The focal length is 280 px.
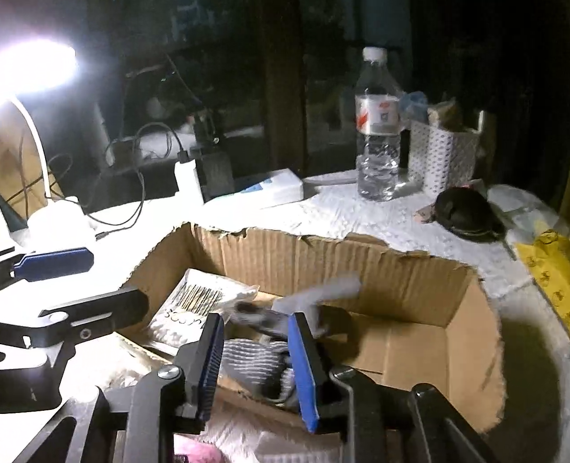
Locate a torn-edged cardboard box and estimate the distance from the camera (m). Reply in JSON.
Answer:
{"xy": [348, 260], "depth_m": 0.210}

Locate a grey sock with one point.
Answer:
(254, 358)

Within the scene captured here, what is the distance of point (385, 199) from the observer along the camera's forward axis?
39.9cm

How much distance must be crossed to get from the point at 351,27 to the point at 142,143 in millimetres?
437

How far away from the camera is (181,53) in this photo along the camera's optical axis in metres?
0.38

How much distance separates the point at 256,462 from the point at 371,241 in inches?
6.96

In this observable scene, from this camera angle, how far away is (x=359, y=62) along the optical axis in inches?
16.80

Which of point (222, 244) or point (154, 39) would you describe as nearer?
point (222, 244)

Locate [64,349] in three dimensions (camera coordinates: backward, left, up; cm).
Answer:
(-6.8, 7.8, -4.2)

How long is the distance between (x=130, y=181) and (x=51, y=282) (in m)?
0.24

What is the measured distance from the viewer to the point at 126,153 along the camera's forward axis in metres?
0.43

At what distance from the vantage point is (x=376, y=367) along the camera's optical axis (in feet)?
0.60

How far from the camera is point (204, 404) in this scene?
0.07m

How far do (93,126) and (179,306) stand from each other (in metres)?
0.41

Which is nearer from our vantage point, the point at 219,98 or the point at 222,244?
the point at 222,244

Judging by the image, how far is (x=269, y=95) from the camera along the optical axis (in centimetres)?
44.3

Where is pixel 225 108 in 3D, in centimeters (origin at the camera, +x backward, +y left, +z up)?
(-45.2, 10.1, 22.3)

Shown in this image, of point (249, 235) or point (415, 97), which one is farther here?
point (415, 97)

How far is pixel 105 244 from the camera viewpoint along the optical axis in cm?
33.7
